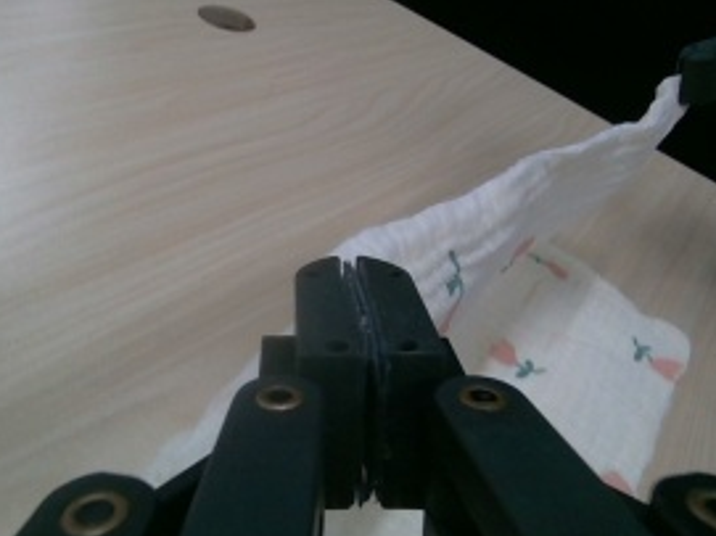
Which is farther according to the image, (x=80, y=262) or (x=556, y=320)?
(x=556, y=320)

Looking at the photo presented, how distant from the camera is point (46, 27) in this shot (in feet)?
1.202

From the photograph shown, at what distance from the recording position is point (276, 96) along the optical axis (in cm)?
40.0

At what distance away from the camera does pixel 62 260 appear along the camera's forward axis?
0.232 m

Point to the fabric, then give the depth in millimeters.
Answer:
(577, 336), 316 millimeters

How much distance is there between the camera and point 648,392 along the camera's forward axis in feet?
0.993

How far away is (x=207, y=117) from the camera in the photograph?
35.0cm

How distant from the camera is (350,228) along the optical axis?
0.318 meters

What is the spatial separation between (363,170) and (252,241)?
111 millimetres

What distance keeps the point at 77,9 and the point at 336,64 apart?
20.2 cm

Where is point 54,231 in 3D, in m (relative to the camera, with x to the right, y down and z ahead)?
(-0.136, -0.017, 0.242)

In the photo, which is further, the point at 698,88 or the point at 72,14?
the point at 72,14

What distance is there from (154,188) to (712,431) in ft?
0.986

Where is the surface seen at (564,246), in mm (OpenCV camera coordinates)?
(128, -13, 379)

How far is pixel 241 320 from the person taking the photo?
0.244m

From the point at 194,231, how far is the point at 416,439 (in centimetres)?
22.3

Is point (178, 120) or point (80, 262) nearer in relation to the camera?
point (80, 262)

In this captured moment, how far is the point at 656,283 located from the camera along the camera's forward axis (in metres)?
0.383
